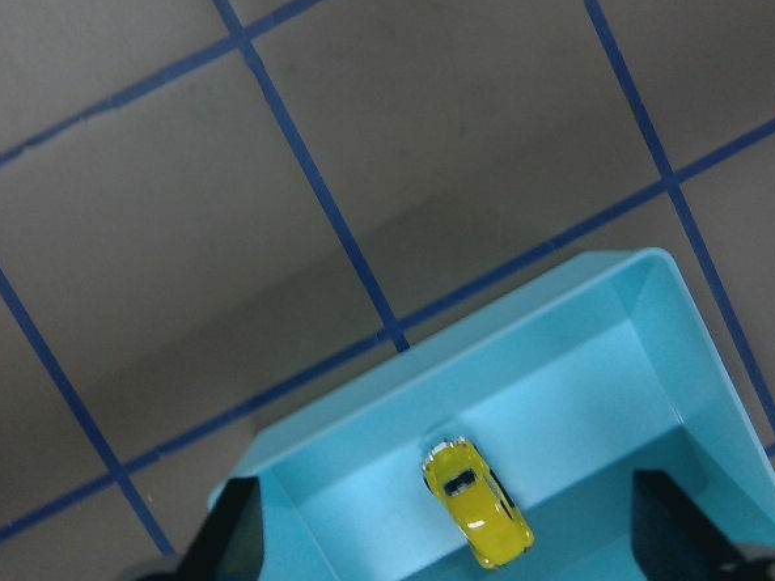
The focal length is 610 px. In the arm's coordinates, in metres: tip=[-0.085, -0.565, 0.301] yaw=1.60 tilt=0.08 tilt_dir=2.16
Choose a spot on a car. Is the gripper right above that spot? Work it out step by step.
Car: at (461, 479)
Going straight down, the gripper lands at: (387, 316)
Offset right in the picture ≈ 0.050 m
Offset up in the picture ≈ -0.118 m
Picture right, in the arm's axes = (cos(yaw), sin(yaw)) = (cos(1.60), sin(1.60)) = (-0.029, 1.000)
Picture up, in the arm's axes = (-sin(yaw), cos(yaw)) = (-1.000, -0.029)
Move = offset right · picture right + offset up · picture up = 0.050 · (-0.029, 1.000) + (-0.118) · (-1.000, -0.029) = (0.117, 0.053) m
New position = tip + move = (-0.085, -0.565) + (0.117, 0.053) = (0.032, -0.512) m
Length of the move = √(0.117² + 0.053²) = 0.128 m
Lined up (within 0.02 m)? 0.128 ≥ 0.02, so no
